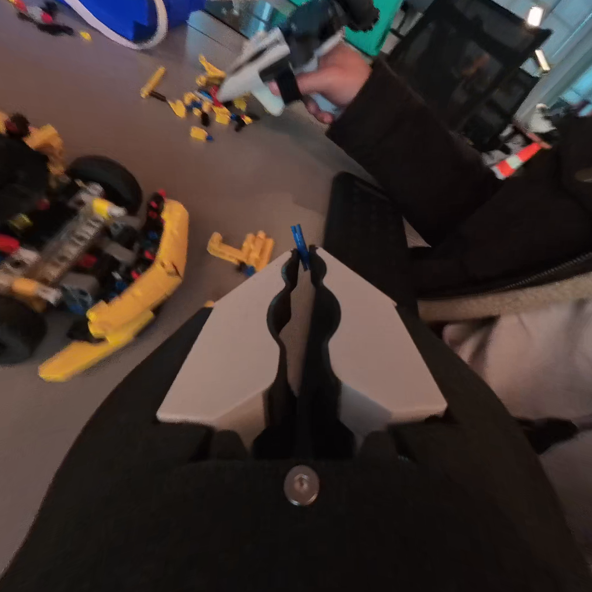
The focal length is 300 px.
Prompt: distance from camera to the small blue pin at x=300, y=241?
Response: 14.1 cm

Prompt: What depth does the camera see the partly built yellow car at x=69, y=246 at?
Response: 16.4 cm

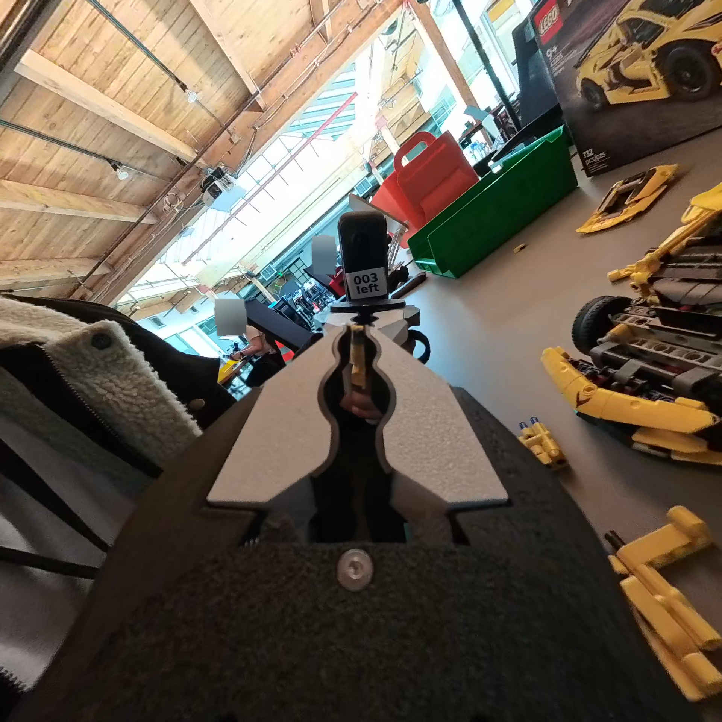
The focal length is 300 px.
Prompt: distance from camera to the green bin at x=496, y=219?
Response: 55.2 cm

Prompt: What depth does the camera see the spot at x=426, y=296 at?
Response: 64.7 cm

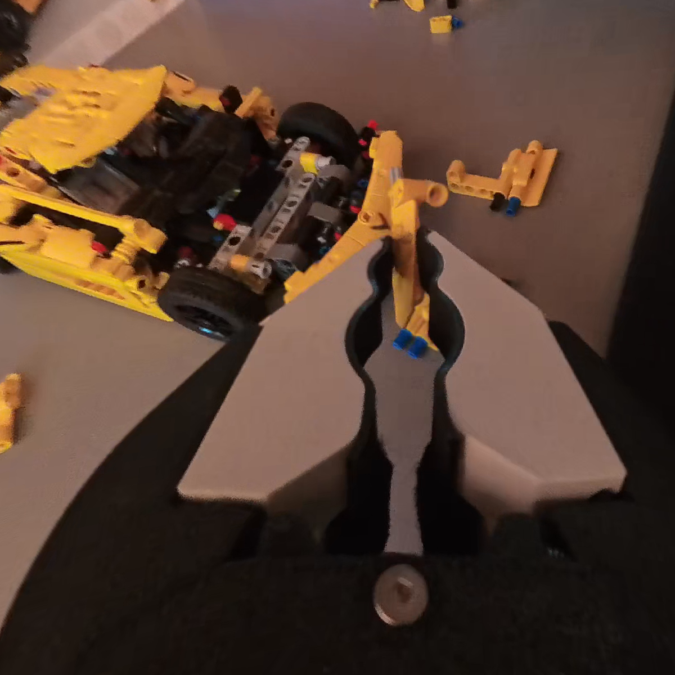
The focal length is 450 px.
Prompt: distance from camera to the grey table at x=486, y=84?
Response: 25.1 cm

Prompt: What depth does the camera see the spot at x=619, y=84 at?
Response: 22.1 cm

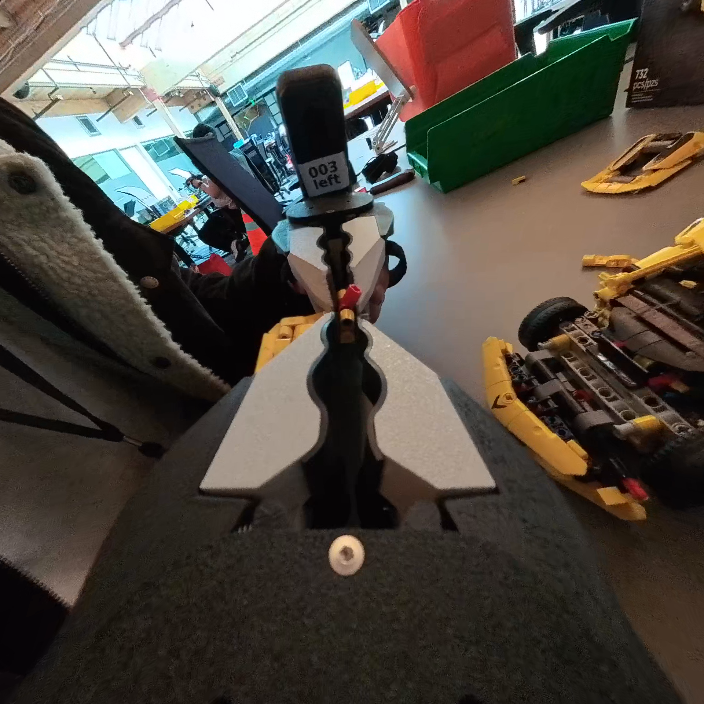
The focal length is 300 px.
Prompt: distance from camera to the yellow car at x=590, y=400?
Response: 16.7 cm

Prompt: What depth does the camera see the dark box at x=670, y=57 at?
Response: 37.0 cm

